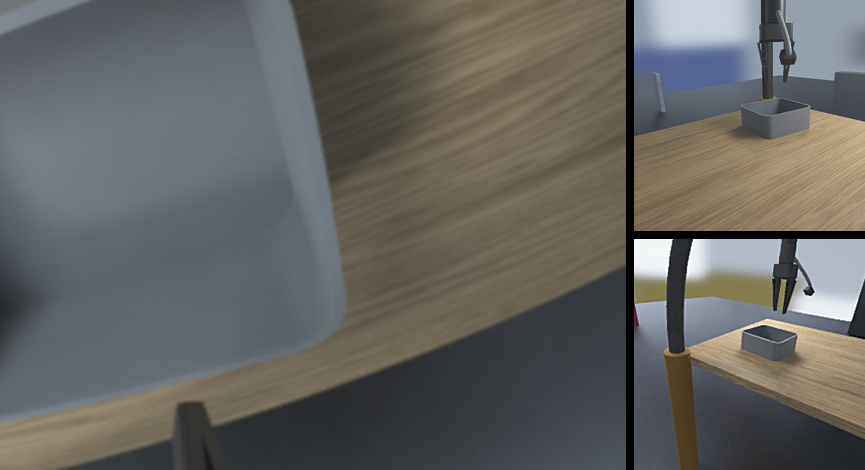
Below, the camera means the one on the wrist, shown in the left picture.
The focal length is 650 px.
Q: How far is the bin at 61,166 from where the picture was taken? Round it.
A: Around 26 cm
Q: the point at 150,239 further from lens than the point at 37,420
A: No
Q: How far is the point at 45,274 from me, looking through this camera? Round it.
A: Around 30 cm
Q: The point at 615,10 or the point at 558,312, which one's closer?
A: The point at 615,10
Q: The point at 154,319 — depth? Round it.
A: Around 29 cm
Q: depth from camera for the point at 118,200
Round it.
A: Around 28 cm
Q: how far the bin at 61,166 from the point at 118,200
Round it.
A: Around 3 cm
